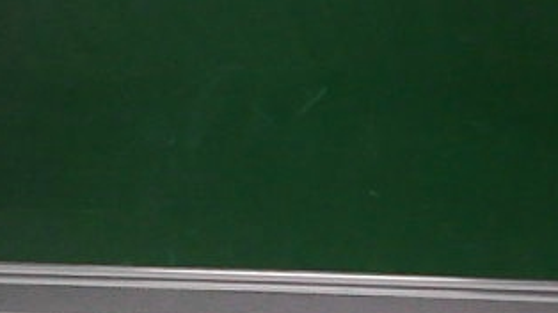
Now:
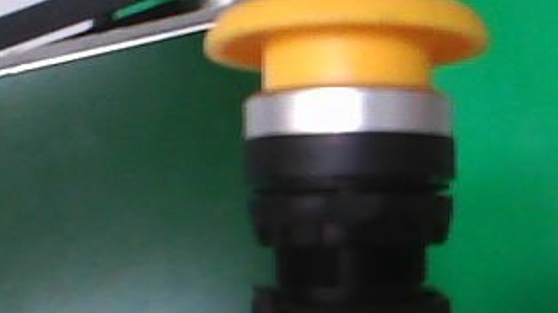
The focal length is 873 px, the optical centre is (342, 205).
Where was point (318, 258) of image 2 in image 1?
moved
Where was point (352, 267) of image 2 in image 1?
moved
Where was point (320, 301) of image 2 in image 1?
moved
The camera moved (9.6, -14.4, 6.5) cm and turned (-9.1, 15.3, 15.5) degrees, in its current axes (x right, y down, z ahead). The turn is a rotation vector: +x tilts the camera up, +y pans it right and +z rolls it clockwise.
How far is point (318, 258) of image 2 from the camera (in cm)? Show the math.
In image 1: it moved, so can't triangulate
Depth ≈ 10.8 cm
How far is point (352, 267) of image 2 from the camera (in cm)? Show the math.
In image 1: it moved, so can't triangulate
Depth ≈ 10.8 cm
